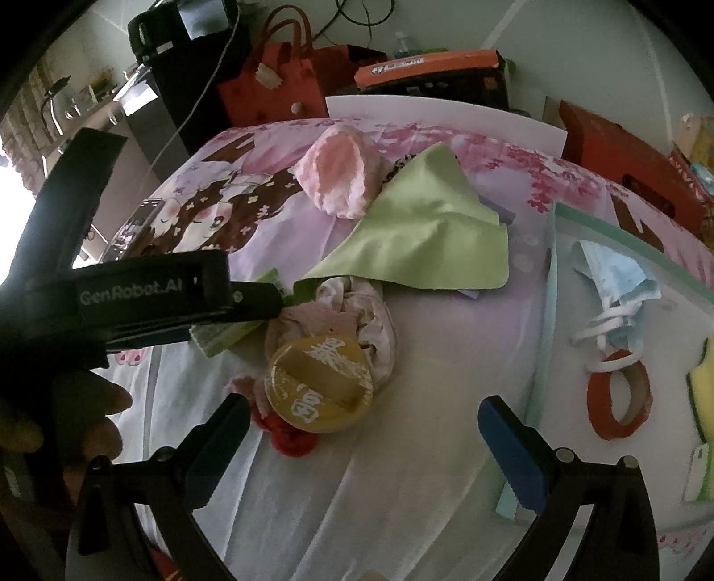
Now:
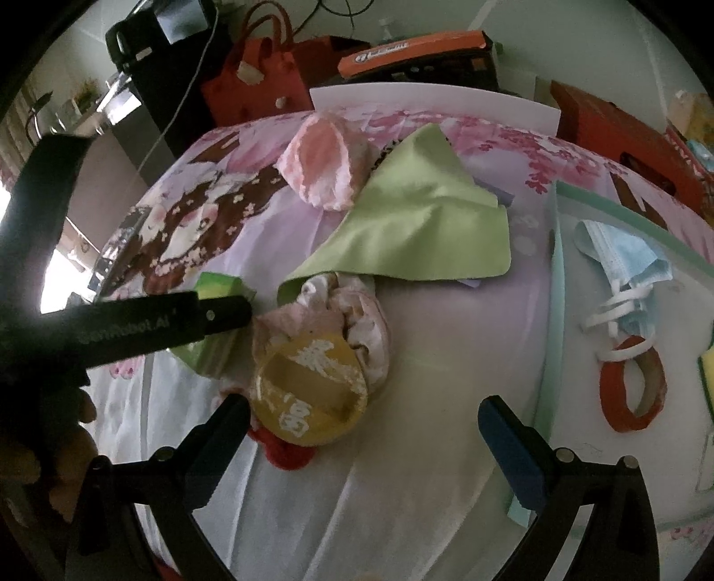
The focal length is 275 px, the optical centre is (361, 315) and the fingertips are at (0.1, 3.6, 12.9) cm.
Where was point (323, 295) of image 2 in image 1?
[340, 297]
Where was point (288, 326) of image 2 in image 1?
[306, 323]
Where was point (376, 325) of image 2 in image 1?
[385, 328]
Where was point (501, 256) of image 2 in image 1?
[499, 271]
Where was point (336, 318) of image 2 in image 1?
[351, 319]
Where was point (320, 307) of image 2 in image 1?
[337, 308]
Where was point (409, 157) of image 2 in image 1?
[420, 173]
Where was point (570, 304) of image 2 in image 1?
[562, 318]
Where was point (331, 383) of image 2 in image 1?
[341, 377]
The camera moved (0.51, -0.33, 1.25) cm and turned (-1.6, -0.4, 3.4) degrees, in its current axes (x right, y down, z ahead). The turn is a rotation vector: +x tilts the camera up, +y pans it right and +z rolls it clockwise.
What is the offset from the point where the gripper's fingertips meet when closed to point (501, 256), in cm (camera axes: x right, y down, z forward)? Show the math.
Same point in image 1: (499, 271)
Lens distortion: too large to triangulate
Estimated depth ≈ 14.6 cm
Right of the camera ≈ 8.3 cm
Down from the camera ≈ -3.5 cm
From the fingertips = (right, down, depth) − fingertips = (8.3, -3.5, 14.6) − (0.1, 3.6, 12.9) = (8.2, -7.1, 1.7) cm
Would closing now pinch that exact spot? no
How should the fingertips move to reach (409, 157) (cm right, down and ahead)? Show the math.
Same point in image 1: (420, 173)
Lens distortion: too large to triangulate
Estimated depth ≈ 14.8 cm
Right of the camera ≈ 3.0 cm
Down from the camera ≈ -9.8 cm
From the fingertips = (right, down, depth) − fingertips = (3.0, -9.8, 14.8) − (0.1, 3.6, 12.9) = (2.9, -13.4, 1.9) cm
Would closing now pinch that exact spot? no
